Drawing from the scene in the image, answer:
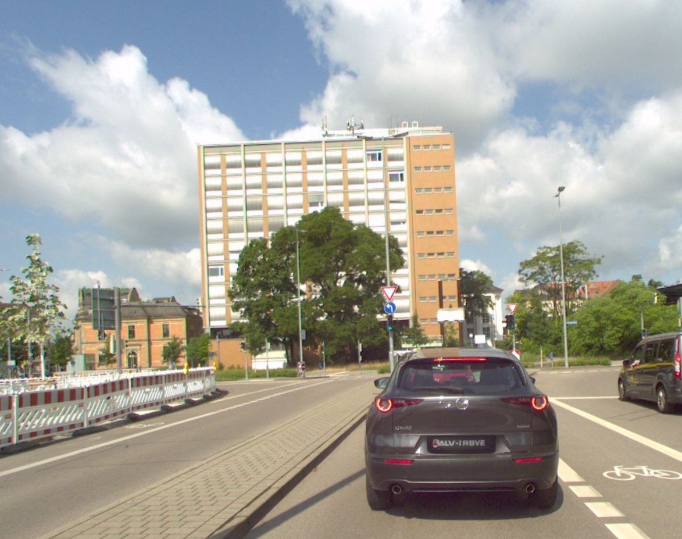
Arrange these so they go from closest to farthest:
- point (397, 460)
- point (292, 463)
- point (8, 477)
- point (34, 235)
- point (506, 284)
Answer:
point (397, 460) < point (292, 463) < point (8, 477) < point (34, 235) < point (506, 284)

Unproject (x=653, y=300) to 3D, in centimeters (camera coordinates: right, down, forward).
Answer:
(3049, 284, 5116)

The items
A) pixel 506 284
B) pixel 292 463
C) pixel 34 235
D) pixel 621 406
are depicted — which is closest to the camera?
pixel 292 463

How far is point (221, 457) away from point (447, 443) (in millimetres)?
3957

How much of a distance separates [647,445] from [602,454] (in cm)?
117

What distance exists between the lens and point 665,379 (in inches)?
442

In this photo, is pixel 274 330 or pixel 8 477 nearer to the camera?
pixel 8 477

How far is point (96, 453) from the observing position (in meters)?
9.99

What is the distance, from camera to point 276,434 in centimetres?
964

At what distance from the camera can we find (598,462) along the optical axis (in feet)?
22.2

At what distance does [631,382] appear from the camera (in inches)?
537

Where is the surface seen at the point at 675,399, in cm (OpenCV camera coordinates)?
(698, 262, 1064)

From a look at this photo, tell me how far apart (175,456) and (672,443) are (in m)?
7.58

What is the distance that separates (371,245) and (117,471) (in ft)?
209

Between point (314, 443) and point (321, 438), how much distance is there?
59cm

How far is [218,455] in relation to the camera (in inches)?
308

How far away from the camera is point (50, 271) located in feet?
69.3

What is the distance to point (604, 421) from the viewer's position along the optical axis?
34.1 feet

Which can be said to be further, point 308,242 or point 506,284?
point 308,242

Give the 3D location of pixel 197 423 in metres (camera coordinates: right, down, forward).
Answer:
(-3.30, 3.63, 13.65)

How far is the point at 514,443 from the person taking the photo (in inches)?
177

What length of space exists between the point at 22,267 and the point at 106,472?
14276 millimetres
